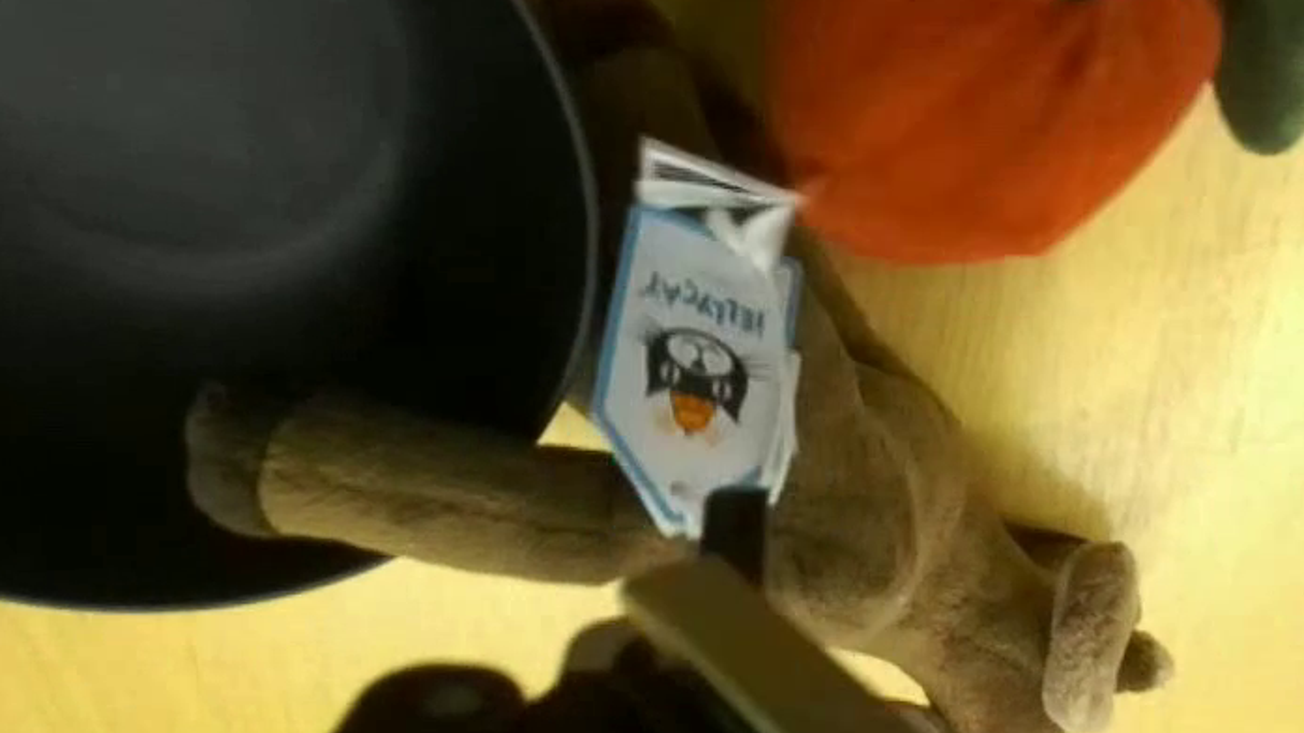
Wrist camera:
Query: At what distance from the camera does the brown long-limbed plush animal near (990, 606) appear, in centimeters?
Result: Close to 30.2 cm.
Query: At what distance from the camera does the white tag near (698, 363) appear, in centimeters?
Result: Close to 22.8 cm.
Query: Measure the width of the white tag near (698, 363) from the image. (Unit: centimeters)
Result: I'd put it at 3.2 cm.
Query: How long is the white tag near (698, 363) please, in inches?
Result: It's 2.4 in long.
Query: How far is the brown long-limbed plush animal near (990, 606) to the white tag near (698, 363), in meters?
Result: Around 0.108 m.
